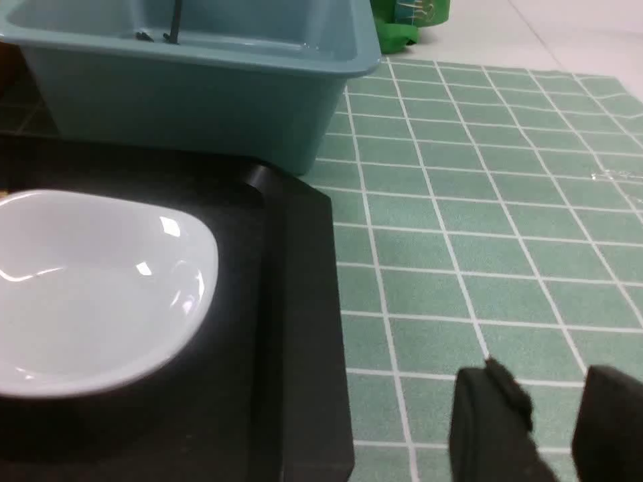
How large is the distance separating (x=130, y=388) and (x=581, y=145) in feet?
1.376

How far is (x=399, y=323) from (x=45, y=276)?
18.1 cm

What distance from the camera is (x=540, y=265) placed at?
378 mm

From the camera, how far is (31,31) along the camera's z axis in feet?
1.101

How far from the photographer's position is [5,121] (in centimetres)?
43.1

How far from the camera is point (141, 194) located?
1.240 ft

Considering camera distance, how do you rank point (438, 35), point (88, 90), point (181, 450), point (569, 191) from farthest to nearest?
1. point (438, 35)
2. point (569, 191)
3. point (88, 90)
4. point (181, 450)

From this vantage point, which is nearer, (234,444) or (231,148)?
(234,444)

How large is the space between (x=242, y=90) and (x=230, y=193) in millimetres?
68

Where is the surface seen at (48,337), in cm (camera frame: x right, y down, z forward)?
(-12.3, 4.4, 27.3)

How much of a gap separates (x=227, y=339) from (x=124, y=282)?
0.061m

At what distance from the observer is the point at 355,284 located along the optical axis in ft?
1.126

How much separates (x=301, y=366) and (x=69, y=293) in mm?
124

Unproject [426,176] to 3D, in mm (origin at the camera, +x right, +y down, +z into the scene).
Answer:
(77, -47, 447)

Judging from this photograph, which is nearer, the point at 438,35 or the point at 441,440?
the point at 441,440

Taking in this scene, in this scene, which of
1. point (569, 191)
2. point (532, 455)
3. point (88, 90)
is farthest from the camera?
point (569, 191)

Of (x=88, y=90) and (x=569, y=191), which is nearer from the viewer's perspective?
(x=88, y=90)

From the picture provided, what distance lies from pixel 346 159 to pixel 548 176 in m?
0.156

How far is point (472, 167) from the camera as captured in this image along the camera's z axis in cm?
46.6

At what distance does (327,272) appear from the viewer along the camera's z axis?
301mm

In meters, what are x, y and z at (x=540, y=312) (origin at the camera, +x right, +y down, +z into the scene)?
(0.124, 0.041, 0.344)

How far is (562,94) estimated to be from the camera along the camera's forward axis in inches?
23.64

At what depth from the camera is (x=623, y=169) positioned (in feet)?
1.616
